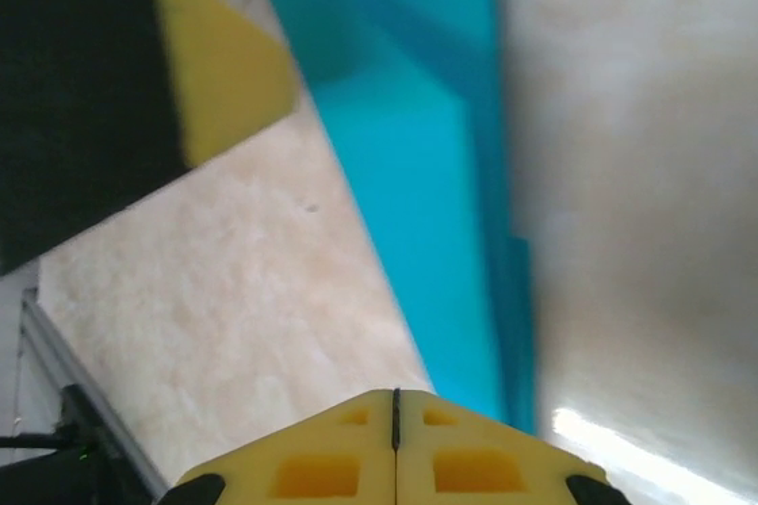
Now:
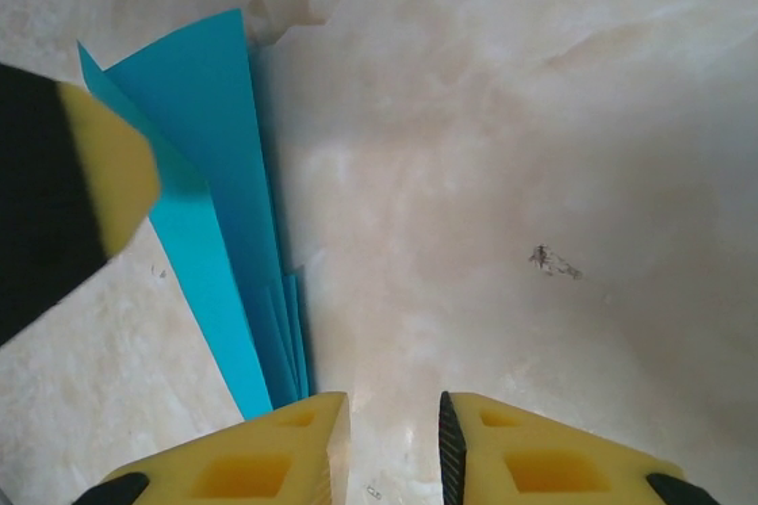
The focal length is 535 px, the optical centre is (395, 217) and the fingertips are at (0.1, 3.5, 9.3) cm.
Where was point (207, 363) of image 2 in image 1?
[369, 318]
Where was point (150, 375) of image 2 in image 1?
[287, 317]
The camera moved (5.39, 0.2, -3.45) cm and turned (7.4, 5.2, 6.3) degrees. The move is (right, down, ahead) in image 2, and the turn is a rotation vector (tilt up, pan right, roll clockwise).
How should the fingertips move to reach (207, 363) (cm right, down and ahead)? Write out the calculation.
Match in image 1: (369, 318)
Lens distortion: small
Corrected for the turn = (369, 318) rotated by (-7.4, -5.2, -6.3) degrees = (334, 398)
Parallax in x = 334 - 207 = 127 px
Pixels from centre = 334 - 395 = -61 px
Depth = (focal length × move right - pixels from centre × move ahead) / parallax = (535 × 5.39 - (-61) × (-3.45)) / 127 = (2883.65 - 210.45) / 127 = 2673.2 / 127 = 21.0 cm
Right of the camera = (x - centre x) × depth / focal length = (207 - 395) × 21.0 / 535 = -7.4 cm
Down from the camera = (y - centre y) × depth / focal length = (363 - 217) × 21.0 / 535 = 5.7 cm
From the fingertips = (right, down, depth) - fingertips = (-7.4, 5.7, 21.0) - (0.1, 3.5, 9.3) = (-7.5, 2.2, 11.7) cm
Is that point where the fingertips would close? no
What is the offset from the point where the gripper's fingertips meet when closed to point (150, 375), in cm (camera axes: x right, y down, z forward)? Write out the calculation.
Match in image 1: (287, 317)
Lens distortion: small
Corrected for the turn = (287, 317) rotated by (-7.4, -5.2, -6.3) degrees = (247, 409)
Parallax in x = 247 - 150 = 97 px
Pixels from centre = 247 - 395 = -148 px
Depth = (focal length × move right - pixels from centre × move ahead) / parallax = (535 × 5.39 - (-148) × (-3.45)) / 97 = (2883.65 - 510.6) / 97 = 2373.05 / 97 = 24.5 cm
Right of the camera ≈ -11.3 cm
Down from the camera ≈ 7.3 cm
From the fingertips = (right, down, depth) - fingertips = (-11.3, 7.3, 24.5) - (0.1, 3.5, 9.3) = (-11.4, 3.8, 15.2) cm
Is that point where the fingertips would close? no
